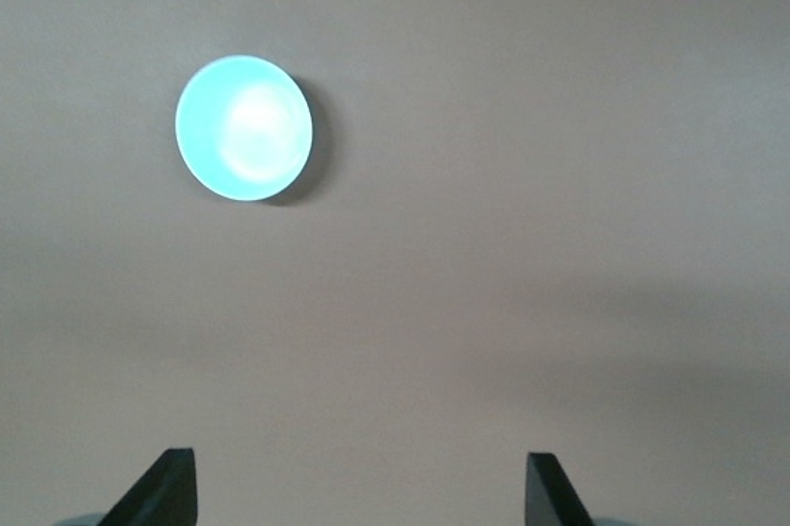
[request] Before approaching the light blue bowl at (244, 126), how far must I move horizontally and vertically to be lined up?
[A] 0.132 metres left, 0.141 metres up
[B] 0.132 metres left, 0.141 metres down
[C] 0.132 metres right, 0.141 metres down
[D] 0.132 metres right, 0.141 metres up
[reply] A
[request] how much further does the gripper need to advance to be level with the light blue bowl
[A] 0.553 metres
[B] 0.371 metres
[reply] B
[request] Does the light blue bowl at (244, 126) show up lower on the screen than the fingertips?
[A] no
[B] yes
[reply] A
